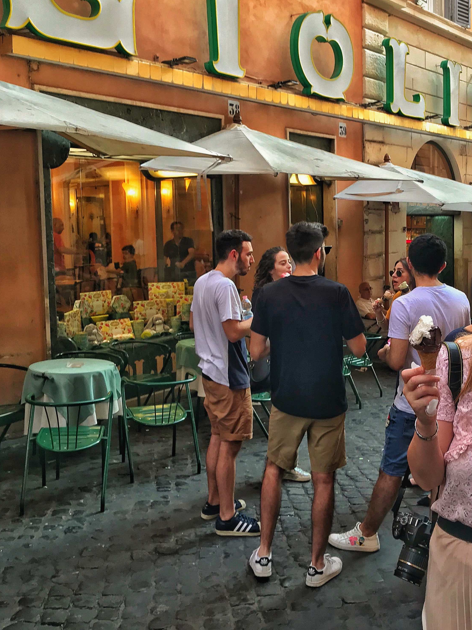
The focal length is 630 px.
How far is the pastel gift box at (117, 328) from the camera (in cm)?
659.4
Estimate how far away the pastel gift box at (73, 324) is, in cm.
630.9
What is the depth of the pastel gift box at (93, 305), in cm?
662.9
